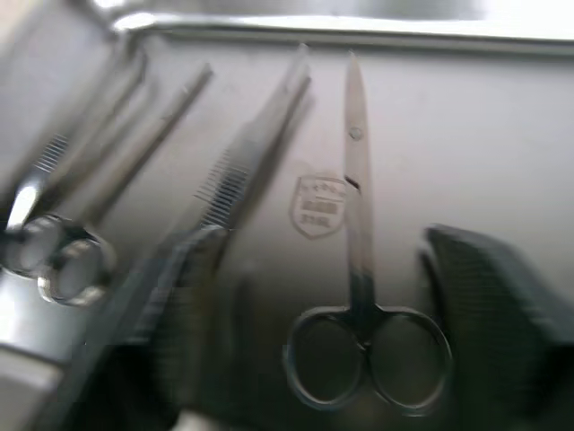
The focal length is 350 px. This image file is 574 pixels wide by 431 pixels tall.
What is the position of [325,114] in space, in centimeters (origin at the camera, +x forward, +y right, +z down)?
(13.9, 1.5, -3.9)

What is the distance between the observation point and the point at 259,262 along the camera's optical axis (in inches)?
4.36

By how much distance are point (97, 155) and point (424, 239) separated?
0.13 metres

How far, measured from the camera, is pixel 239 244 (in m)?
0.12

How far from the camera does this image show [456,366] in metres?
0.08

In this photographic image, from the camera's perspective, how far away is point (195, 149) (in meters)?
0.14

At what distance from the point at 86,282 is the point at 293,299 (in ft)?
0.20

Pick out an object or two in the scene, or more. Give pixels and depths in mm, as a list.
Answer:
- stamped crest (318, 205): 119 mm

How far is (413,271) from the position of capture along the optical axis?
0.10 meters

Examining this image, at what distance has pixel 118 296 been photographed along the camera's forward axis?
0.06 m

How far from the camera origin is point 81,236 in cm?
11.3

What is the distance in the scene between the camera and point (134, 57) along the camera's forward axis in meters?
0.17

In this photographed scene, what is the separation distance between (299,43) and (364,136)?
64mm

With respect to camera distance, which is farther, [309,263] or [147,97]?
[147,97]

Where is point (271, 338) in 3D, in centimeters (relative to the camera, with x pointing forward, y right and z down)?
(9.0, -0.4, 3.3)

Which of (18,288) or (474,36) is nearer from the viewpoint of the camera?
(18,288)

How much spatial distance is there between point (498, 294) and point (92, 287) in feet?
0.34

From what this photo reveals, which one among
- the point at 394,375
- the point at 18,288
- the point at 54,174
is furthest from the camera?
the point at 54,174
